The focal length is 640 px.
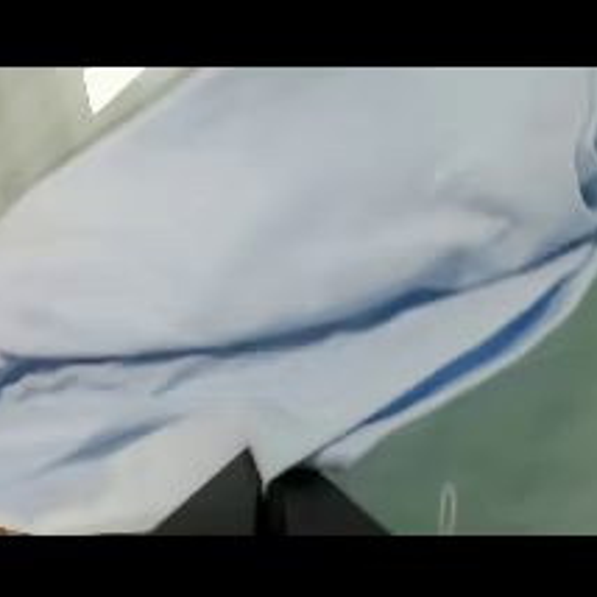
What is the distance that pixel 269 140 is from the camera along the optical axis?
0.316m

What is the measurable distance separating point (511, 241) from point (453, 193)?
0.031m

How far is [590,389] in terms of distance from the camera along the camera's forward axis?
0.252 meters

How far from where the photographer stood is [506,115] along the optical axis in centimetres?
25.9

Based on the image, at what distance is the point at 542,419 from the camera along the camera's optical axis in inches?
10.33

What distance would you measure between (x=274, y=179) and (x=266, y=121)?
0.030 meters

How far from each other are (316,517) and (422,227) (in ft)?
0.571

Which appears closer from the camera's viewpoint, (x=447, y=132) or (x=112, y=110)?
(x=447, y=132)

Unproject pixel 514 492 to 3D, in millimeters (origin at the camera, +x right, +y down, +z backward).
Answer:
(90, 81, -269)

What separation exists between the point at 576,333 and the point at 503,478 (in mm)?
68

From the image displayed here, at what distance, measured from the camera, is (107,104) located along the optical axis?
41.4cm

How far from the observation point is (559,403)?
259mm

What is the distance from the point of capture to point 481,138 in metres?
0.266

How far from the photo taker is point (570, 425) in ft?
0.841

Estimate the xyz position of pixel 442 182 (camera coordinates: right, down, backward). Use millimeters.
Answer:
(60, -49, -277)

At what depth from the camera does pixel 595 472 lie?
25.1 cm

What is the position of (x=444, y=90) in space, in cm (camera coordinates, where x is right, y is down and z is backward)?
(6.0, -8.5, -27.2)

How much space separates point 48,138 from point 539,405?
0.375 m

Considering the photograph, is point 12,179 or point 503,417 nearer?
point 503,417

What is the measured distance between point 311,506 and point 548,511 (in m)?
0.160
